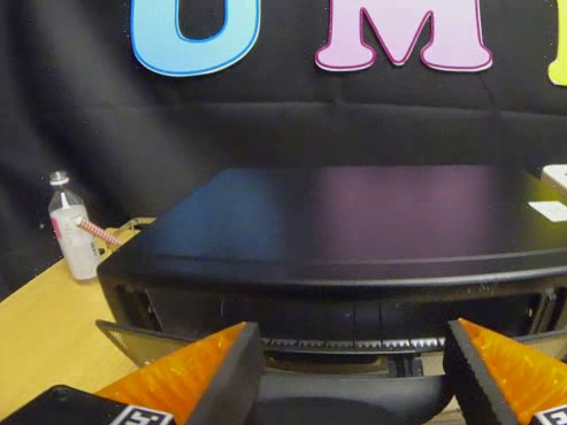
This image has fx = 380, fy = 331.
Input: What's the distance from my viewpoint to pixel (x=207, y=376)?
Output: 4.4 inches or so.
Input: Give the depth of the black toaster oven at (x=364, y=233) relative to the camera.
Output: Maybe 8.8 inches.
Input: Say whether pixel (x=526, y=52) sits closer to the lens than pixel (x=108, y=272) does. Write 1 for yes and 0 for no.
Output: 0
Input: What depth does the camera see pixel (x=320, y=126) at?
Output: Around 27.7 inches.
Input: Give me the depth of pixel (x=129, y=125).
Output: About 28.8 inches from the camera.
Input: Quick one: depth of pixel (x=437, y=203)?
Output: 10.1 inches, roughly.
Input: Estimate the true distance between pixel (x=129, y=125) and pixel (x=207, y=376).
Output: Just about 29.0 inches.
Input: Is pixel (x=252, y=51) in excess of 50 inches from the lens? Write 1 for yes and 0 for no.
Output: 0
